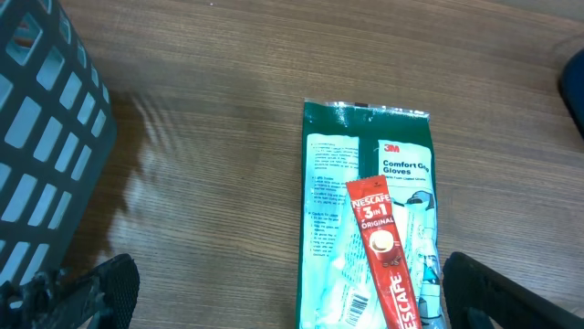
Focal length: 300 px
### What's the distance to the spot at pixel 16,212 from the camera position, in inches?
6.6

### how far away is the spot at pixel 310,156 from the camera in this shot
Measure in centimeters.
28.9

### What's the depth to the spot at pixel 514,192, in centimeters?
31.2

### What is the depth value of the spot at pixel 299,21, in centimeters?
35.7

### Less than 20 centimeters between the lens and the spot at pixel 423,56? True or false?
False

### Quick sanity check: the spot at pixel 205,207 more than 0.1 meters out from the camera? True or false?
True

